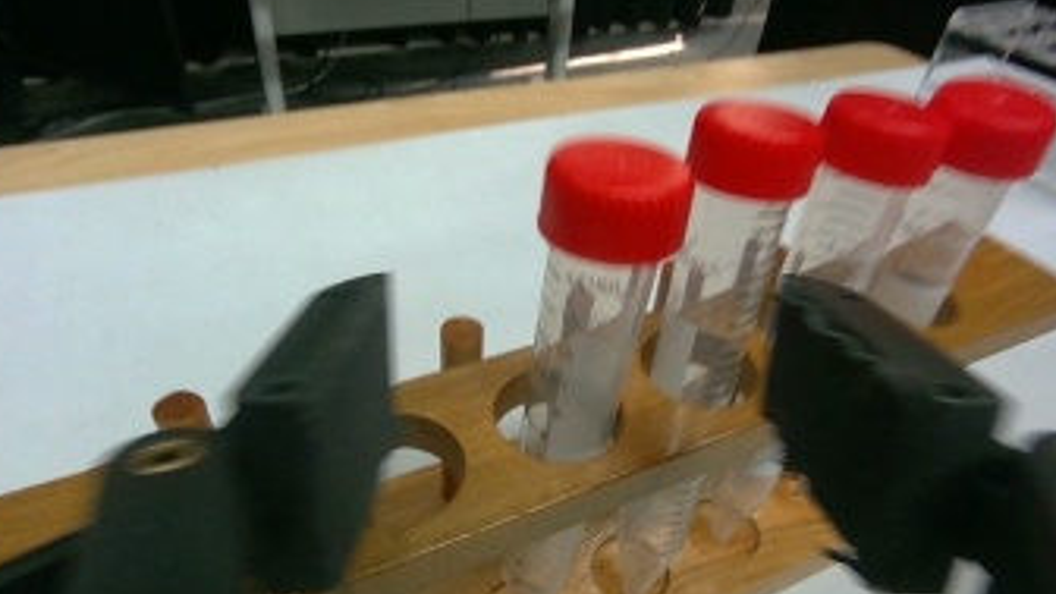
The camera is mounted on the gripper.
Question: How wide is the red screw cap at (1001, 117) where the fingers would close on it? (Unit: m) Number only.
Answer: 0.021

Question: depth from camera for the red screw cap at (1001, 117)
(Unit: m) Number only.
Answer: 0.117

